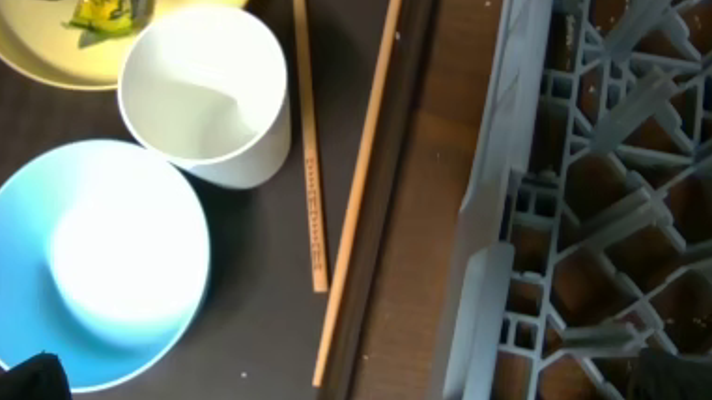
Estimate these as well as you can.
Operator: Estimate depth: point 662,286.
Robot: 300 millimeters
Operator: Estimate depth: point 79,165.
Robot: 305 millimeters
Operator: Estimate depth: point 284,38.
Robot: 358 millimeters
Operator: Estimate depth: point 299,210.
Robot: 334 millimeters
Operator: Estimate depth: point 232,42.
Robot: 293 millimeters
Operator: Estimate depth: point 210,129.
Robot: 343 millimeters
